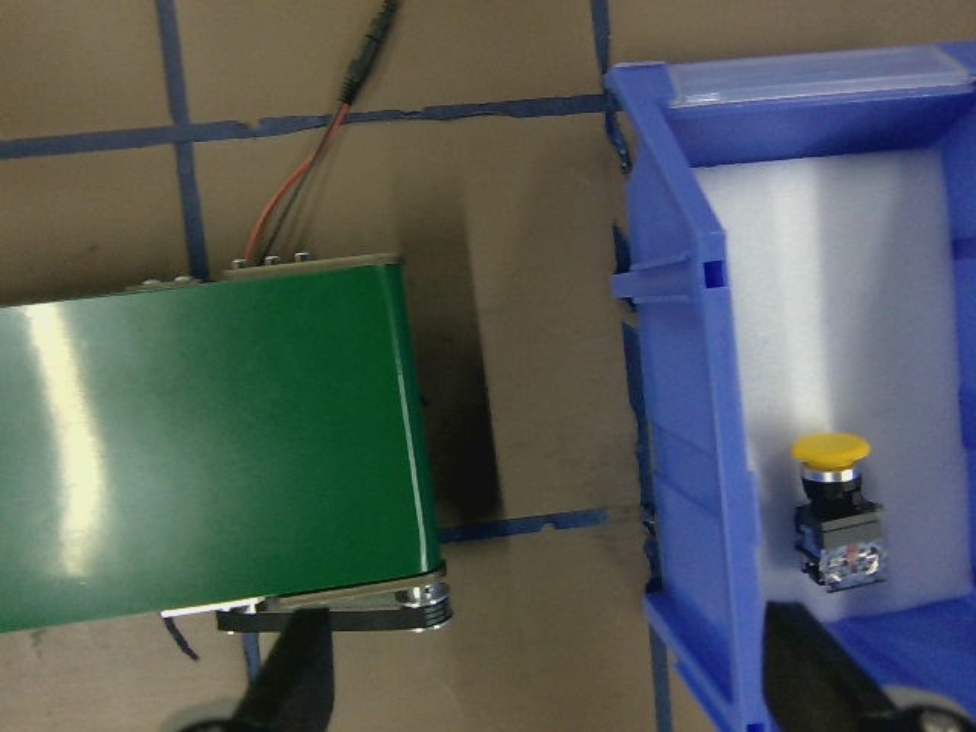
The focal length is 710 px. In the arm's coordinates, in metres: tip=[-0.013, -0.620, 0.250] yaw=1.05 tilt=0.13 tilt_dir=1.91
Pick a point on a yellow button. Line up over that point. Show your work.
Yellow button: at (834, 450)
Where the gripper would land: (475, 462)
Offset right in the picture ~ 0.183 m
Offset up in the picture ~ 0.009 m
Picture right, in the arm's axes = (cos(yaw), sin(yaw)) = (cos(1.05), sin(1.05)) = (0.498, 0.867)
Picture up, in the arm's axes = (-sin(yaw), cos(yaw)) = (-0.867, 0.498)
Move = offset right * picture right + offset up * picture up = 0.183 * (0.498, 0.867) + 0.009 * (-0.867, 0.498) = (0.083, 0.163) m
New position = tip + move = (-0.013, -0.620) + (0.083, 0.163) = (0.070, -0.457) m
Distance to move = sqrt(0.083**2 + 0.163**2) = 0.183 m
Lined up before moving (within 0.02 m)? 0.183 >= 0.02, so no
